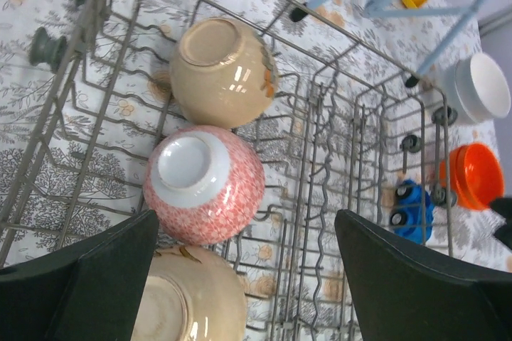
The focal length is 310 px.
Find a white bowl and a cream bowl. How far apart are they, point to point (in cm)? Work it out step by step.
White bowl: pixel (484, 92), depth ≈ 49.6 cm
Cream bowl: pixel (222, 64), depth ≈ 26.3 cm
Offset in the image plane ≈ 40.8 cm
Depth offset = 49.6 - 26.3 = 23.3 cm
Total distance = sqrt(offset in the image plane^2 + depth offset^2) = sqrt(40.8^2 + 23.3^2) = 47.0 cm
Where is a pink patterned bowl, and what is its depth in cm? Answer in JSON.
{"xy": [203, 182], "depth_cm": 23.9}
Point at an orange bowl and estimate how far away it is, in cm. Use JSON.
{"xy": [480, 177], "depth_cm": 52.4}
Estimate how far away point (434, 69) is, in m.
0.604
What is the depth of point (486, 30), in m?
0.764
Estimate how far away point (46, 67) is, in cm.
28.7
